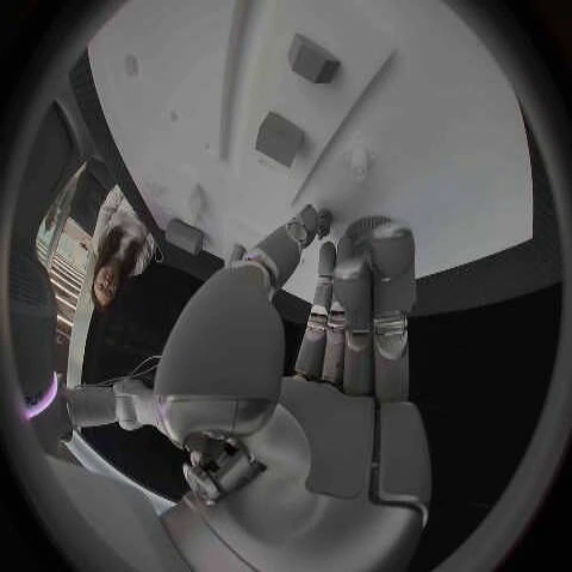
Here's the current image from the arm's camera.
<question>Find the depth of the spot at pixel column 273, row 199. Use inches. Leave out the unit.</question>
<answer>5</answer>
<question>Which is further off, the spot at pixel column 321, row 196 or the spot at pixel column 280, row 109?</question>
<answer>spot at pixel column 321, row 196</answer>
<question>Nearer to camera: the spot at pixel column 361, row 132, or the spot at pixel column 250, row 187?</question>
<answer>spot at pixel column 361, row 132</answer>
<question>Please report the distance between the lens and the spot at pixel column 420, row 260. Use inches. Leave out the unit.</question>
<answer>5</answer>
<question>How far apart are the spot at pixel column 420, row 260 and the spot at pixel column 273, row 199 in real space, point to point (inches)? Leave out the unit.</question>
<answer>6</answer>
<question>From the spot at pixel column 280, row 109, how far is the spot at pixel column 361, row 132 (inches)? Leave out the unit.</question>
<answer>2</answer>
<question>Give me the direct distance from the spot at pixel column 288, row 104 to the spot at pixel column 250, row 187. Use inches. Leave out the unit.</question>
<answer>3</answer>
